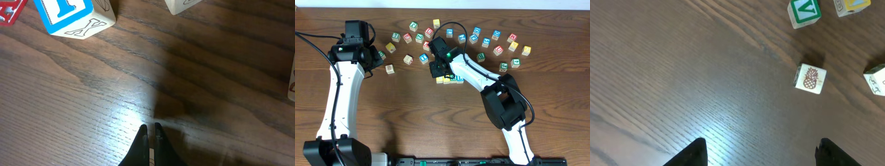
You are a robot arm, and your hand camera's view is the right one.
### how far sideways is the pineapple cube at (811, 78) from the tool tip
right: 0.06 m

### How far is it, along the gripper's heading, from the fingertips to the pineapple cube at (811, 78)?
0.15 m

